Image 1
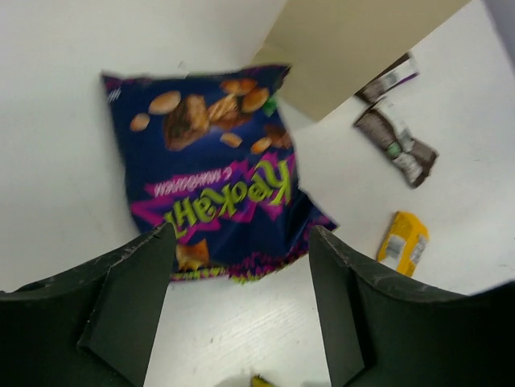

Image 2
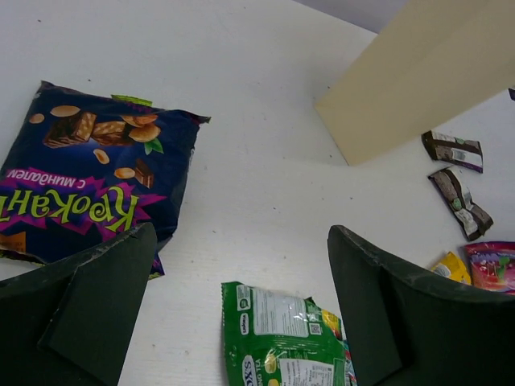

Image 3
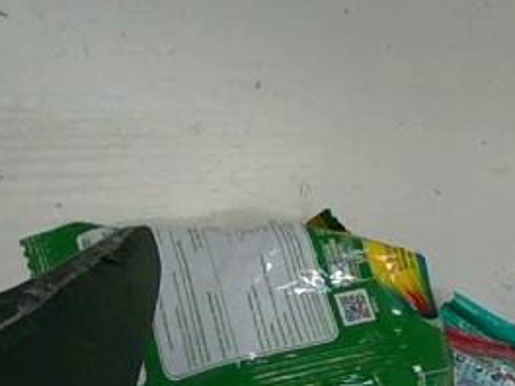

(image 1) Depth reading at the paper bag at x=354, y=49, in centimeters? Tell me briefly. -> The depth of the paper bag at x=354, y=49 is 30 cm.
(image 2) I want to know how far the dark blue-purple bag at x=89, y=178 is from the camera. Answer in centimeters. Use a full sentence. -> The photo places the dark blue-purple bag at x=89, y=178 at a depth of 28 cm.
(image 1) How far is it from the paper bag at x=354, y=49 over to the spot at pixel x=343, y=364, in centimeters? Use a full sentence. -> The estimated distance from the spot at pixel x=343, y=364 to the paper bag at x=354, y=49 is 29 cm.
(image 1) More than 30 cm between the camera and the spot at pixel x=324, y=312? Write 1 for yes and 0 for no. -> 0
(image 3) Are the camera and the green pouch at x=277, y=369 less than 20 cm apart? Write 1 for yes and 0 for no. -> 0
